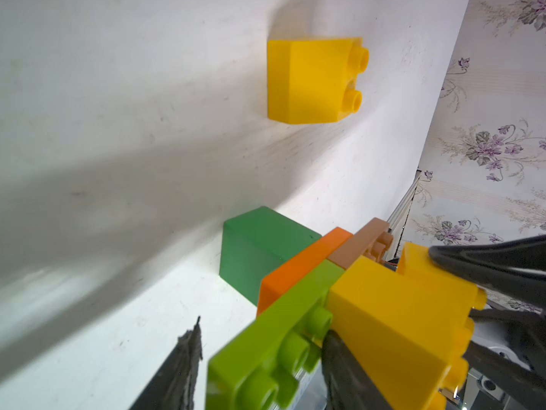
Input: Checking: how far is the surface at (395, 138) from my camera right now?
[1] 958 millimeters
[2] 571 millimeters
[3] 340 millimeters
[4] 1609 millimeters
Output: 3
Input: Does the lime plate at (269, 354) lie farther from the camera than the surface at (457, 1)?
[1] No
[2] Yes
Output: 1
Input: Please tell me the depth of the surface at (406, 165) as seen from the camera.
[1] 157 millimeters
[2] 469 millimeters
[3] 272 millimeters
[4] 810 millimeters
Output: 2
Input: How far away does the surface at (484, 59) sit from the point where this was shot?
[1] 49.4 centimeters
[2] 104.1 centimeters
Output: 1
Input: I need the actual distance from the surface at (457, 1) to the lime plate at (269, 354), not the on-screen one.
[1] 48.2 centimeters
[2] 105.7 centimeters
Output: 1
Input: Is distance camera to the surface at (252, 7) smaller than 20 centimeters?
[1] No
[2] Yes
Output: 2
